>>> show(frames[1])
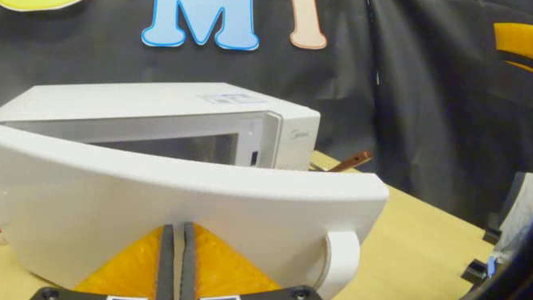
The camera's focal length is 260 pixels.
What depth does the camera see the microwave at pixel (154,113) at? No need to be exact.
25 cm

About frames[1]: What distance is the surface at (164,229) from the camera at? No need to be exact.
13 cm

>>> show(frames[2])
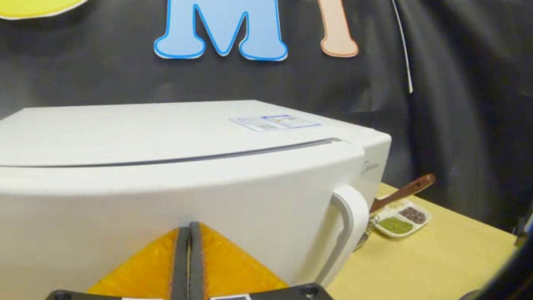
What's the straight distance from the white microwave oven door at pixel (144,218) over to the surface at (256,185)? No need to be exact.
7 cm

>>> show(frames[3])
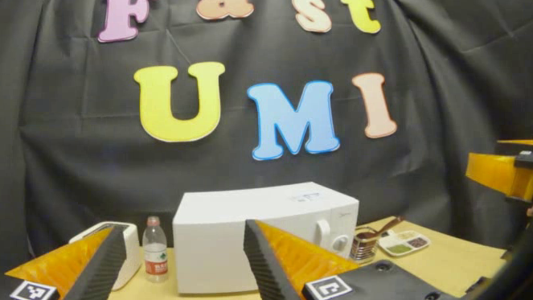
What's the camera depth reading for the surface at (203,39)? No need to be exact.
94 cm

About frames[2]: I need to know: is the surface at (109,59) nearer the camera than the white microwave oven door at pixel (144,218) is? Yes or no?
No

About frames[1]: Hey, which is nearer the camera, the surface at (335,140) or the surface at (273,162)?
The surface at (273,162)

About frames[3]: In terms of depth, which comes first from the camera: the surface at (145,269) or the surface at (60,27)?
The surface at (145,269)

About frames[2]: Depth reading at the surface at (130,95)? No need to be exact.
44 cm

